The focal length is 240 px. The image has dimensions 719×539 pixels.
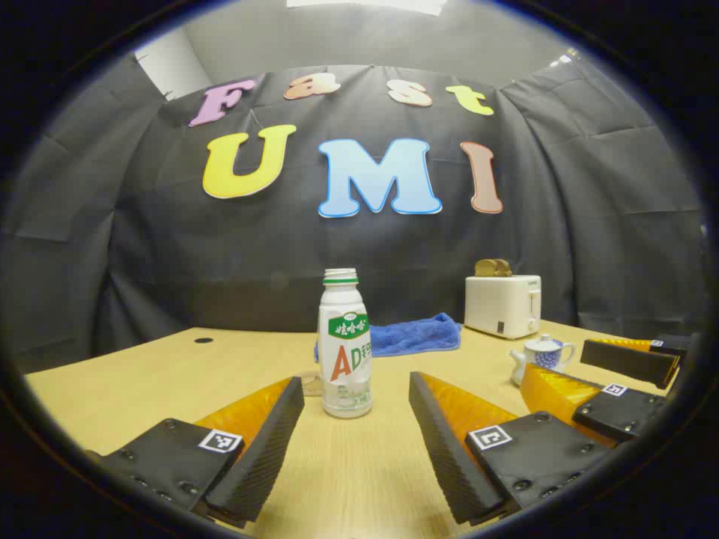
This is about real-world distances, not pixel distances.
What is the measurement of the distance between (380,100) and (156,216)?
0.947 m

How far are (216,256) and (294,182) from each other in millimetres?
353

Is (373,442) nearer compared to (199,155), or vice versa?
(373,442)

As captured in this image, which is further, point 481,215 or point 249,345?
point 481,215

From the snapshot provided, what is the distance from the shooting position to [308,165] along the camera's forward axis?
66.3 cm

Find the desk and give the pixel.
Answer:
[155,374]

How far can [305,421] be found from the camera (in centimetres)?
24.8

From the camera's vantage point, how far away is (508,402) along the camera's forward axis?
0.237m

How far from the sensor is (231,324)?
0.687 m

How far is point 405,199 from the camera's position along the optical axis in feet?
2.216

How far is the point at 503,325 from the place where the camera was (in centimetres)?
50.3

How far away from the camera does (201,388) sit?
299mm

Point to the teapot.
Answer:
(542, 355)

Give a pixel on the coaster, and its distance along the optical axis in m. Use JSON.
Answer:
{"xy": [311, 384], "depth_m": 0.353}

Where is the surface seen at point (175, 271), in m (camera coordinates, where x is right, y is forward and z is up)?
(-0.618, 0.643, -0.003)

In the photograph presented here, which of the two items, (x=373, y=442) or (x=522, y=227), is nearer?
(x=373, y=442)

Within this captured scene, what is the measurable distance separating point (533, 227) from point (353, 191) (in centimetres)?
66.9

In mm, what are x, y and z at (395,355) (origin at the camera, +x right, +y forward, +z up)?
(80, 492, -213)

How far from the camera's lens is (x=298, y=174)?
26.02 inches

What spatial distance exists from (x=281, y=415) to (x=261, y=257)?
634 mm

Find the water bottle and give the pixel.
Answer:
(344, 346)
